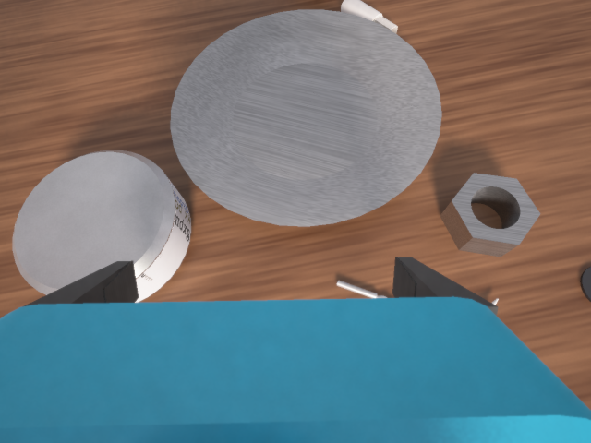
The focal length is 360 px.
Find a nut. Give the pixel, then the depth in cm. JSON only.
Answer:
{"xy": [502, 203], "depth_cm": 20.2}

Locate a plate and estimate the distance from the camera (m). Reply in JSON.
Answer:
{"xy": [306, 117], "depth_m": 0.240}

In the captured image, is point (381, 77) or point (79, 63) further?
point (79, 63)

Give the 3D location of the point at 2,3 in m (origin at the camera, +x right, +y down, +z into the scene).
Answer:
(-0.251, -0.187, 0.311)

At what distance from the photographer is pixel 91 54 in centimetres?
28.0

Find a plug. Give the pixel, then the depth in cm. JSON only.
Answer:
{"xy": [367, 13], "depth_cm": 26.1}

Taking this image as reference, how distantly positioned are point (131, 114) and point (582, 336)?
0.300m

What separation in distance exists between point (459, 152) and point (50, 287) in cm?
23.8

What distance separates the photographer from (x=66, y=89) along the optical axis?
0.878ft

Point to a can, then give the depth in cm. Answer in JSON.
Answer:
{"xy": [102, 222], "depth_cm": 18.3}

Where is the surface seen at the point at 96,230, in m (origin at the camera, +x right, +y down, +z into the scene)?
(-0.100, 0.004, 0.182)

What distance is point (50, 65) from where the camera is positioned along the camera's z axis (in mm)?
278

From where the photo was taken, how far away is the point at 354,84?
249 mm

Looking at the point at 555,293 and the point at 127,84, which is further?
the point at 127,84

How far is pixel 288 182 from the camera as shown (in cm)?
22.0

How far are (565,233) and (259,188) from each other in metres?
0.174

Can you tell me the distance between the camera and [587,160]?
0.722 feet

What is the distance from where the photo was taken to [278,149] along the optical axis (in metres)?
0.231

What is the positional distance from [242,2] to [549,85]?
23.6 centimetres

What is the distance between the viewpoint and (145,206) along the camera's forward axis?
18.5 cm
